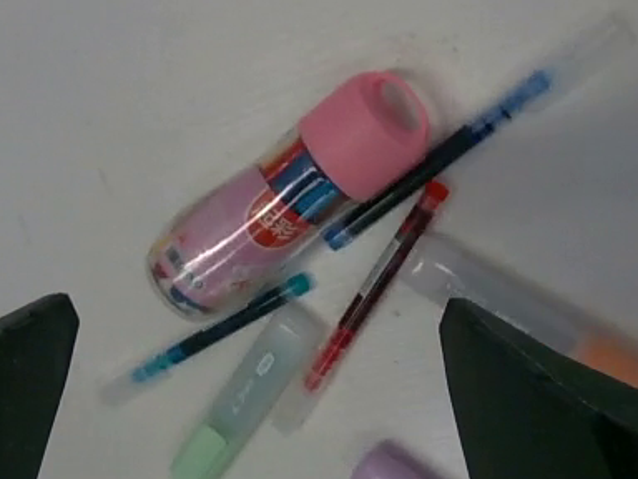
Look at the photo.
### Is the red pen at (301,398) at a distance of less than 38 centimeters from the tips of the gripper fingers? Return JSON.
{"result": true}

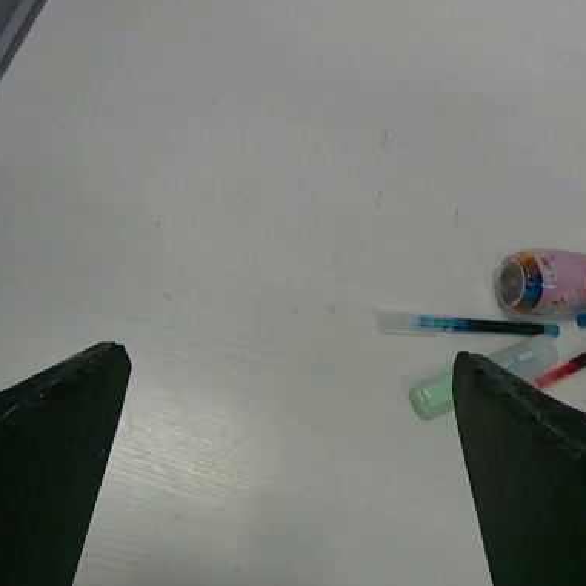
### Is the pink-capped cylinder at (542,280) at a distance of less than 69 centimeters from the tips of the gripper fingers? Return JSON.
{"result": true}

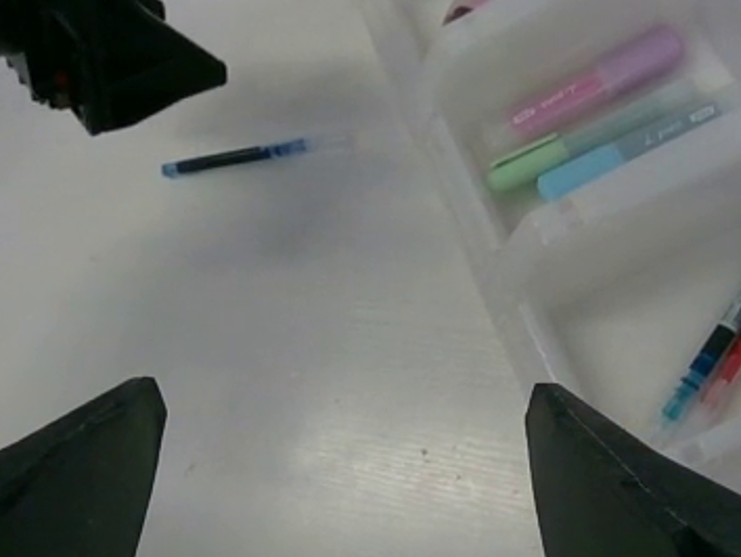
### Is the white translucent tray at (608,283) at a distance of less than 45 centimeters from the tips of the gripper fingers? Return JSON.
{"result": true}

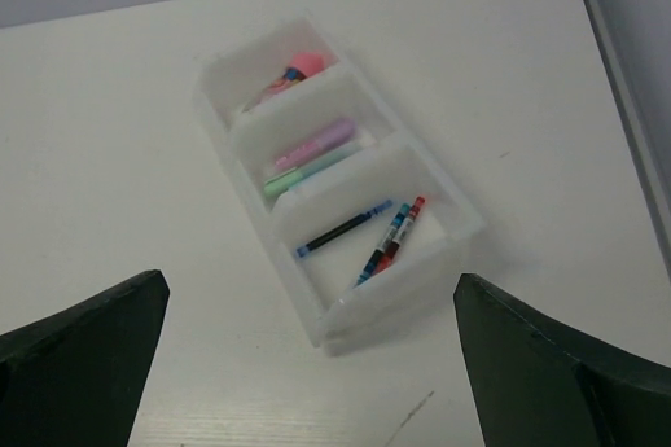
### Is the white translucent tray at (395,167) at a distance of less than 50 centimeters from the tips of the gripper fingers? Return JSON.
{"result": true}

